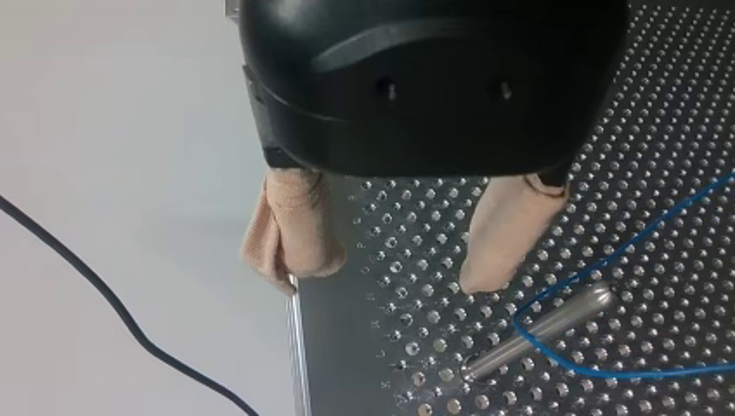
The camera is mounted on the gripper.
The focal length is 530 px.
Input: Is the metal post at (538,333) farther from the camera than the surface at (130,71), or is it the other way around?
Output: the surface at (130,71)
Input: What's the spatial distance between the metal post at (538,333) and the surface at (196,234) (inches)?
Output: roughly 9.6in
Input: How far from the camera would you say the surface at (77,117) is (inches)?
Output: roughly 16.0in
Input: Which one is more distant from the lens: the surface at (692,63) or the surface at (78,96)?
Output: the surface at (692,63)
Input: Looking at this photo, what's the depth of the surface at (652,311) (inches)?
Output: roughly 16.1in
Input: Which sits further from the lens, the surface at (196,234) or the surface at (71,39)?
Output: the surface at (71,39)
